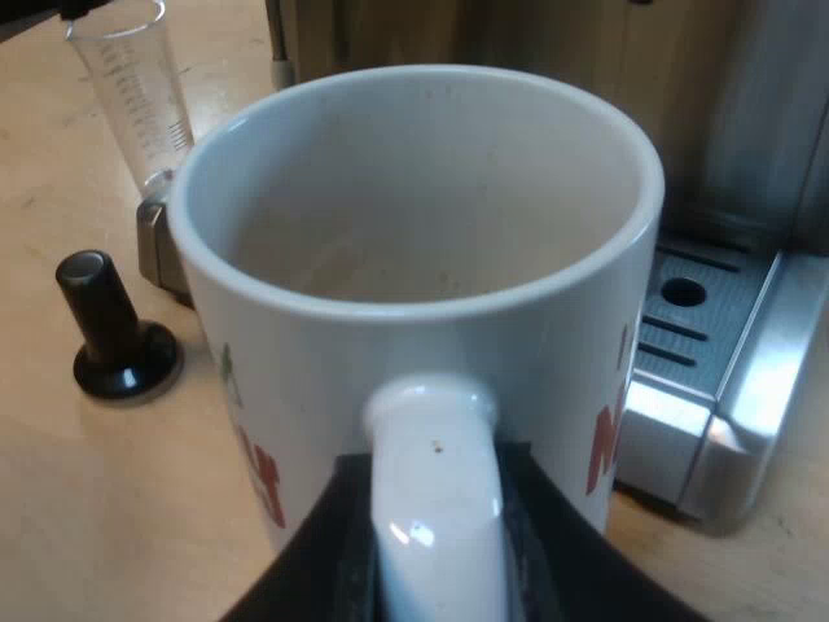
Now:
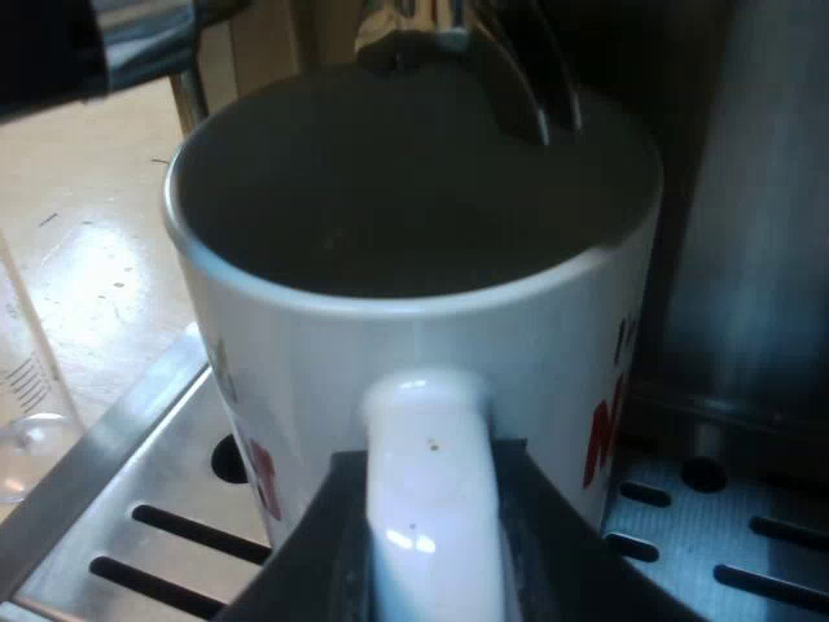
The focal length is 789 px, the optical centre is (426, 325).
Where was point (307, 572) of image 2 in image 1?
on the gripper
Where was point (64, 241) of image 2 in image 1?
[194, 84]
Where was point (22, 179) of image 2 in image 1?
[169, 47]
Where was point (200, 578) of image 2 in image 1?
hidden
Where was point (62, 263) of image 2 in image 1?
[193, 96]
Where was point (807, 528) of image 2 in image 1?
hidden
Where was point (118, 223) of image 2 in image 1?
[227, 76]
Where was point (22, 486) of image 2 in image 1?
hidden
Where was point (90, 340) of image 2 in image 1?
hidden
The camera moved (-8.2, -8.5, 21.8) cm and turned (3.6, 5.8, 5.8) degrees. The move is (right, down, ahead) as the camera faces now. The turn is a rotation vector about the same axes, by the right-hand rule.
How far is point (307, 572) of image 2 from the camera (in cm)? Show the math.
In image 1: it moves with the camera, so can't triangulate
Estimated depth ~ 7.6 cm
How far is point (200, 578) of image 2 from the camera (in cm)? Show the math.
In image 1: hidden, so can't triangulate
Estimated depth ~ 18.1 cm
